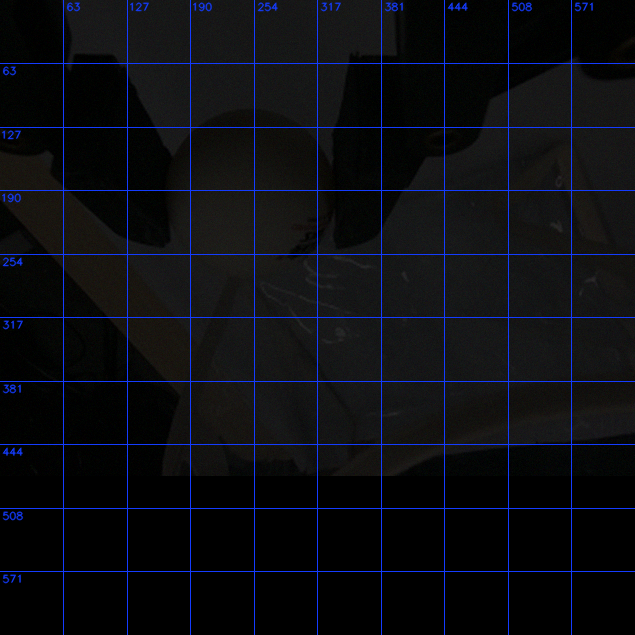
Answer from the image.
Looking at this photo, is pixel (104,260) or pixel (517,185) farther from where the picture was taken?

Between pixel (104,260) and pixel (517,185), the greater distance from the camera belongs to pixel (104,260).

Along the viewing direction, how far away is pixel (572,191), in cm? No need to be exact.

Measured from the camera, pixel (572,191) is 27 centimeters away.

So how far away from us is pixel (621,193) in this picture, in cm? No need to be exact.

The photo places pixel (621,193) at a depth of 27 centimeters.

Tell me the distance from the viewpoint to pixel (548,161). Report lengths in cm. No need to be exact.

Measured from the camera, pixel (548,161) is 25 centimeters away.

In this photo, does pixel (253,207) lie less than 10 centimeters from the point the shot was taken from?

Yep

